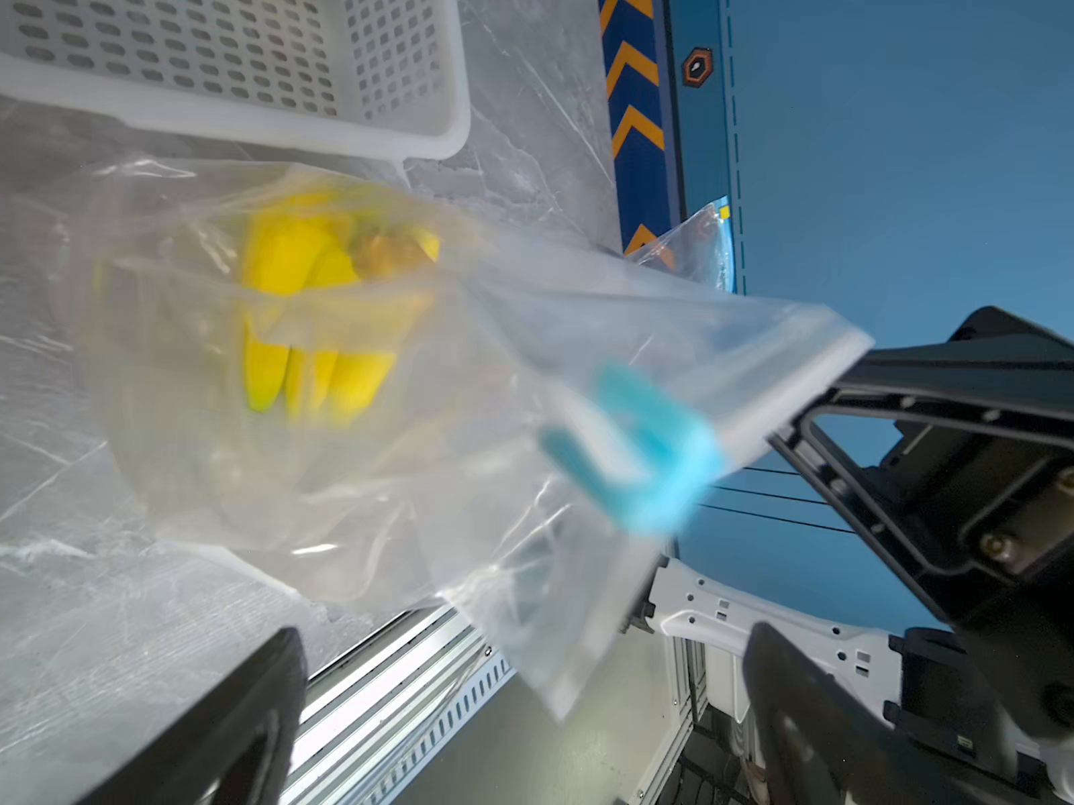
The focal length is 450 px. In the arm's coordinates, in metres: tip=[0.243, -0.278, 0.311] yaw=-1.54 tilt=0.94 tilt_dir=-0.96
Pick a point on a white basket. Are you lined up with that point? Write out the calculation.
White basket: at (329, 76)
Where the gripper would land if lowered straight down: (184, 478)
Offset right in the picture ≈ 0.091 m
Offset up in the picture ≈ 0.277 m
Picture right, in the arm's axes = (cos(yaw), sin(yaw)) = (cos(-1.54), sin(-1.54)) = (0.031, -1.000)
Picture up, in the arm's axes = (-sin(yaw), cos(yaw)) = (1.000, 0.031)
Move = offset right × picture right + offset up × picture up = 0.091 × (0.031, -1.000) + 0.277 × (1.000, 0.031) = (0.280, -0.082) m
New position = tip + move = (0.243, -0.278) + (0.280, -0.082) = (0.523, -0.360) m
Distance to move = √(0.280² + (-0.082)²) = 0.292 m
Lined up (within 0.02 m)? 0.292 ≥ 0.02, so no
